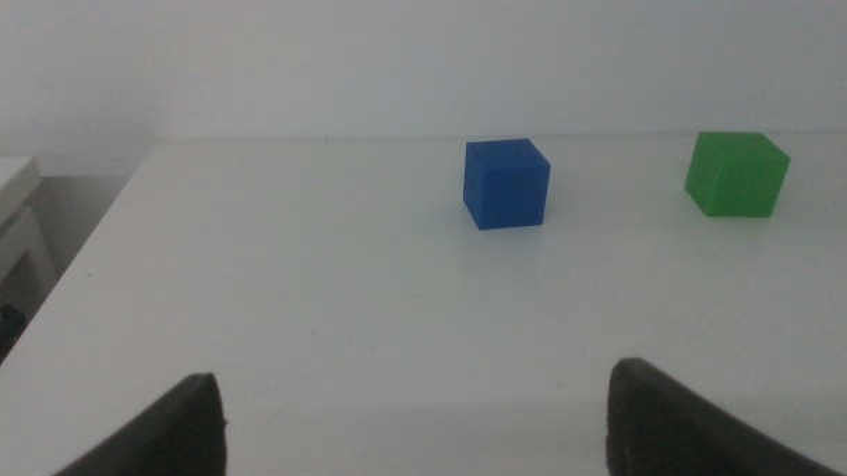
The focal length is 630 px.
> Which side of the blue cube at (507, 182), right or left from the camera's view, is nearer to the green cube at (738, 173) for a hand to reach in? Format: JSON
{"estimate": "right"}
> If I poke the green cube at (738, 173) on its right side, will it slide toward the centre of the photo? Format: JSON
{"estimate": "yes"}
